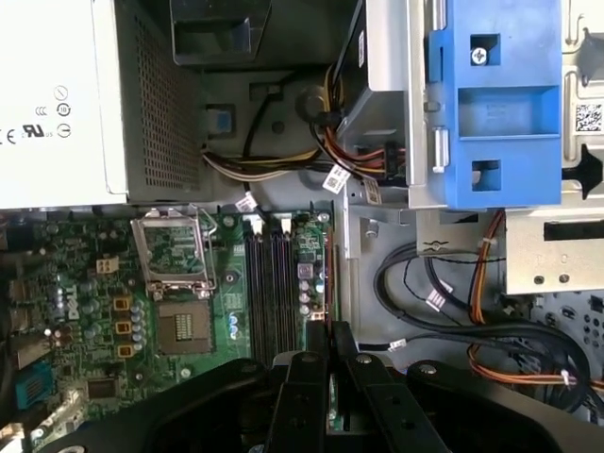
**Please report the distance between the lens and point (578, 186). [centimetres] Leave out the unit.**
14.3

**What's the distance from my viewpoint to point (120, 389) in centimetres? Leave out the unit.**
29.0

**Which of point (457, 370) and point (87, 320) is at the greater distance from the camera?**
point (87, 320)

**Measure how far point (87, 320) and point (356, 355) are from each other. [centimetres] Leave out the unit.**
24.5

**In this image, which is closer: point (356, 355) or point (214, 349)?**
point (356, 355)

